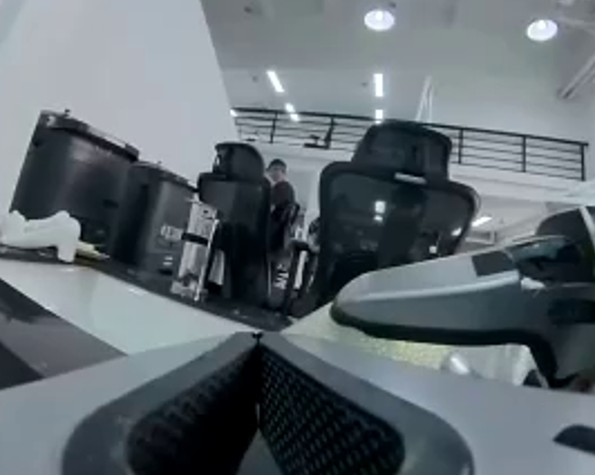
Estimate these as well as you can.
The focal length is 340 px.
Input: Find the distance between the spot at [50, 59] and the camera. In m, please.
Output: Maybe 0.931 meters.
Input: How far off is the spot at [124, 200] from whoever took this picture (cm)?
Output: About 175.8 centimeters from the camera.
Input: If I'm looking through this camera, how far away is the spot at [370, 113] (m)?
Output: About 6.542 meters from the camera.
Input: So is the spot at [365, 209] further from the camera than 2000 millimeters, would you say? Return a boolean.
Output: False
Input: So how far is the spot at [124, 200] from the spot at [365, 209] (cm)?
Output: About 138.7 centimeters.
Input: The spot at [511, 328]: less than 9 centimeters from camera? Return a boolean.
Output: False
